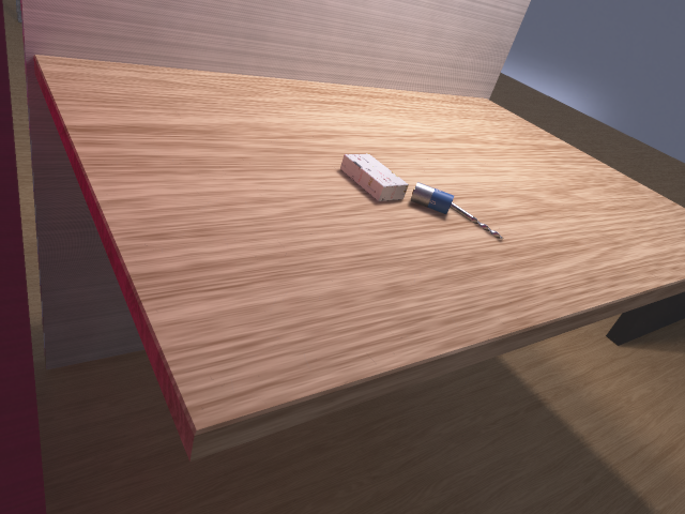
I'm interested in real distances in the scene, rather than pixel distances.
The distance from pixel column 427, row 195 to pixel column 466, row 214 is 60 millimetres.
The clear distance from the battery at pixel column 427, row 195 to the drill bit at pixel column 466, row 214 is 10 millimetres.
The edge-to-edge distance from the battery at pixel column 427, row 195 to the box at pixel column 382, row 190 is 8 millimetres.
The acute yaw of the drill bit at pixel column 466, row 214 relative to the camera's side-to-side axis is 48°.
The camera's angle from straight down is 58°.
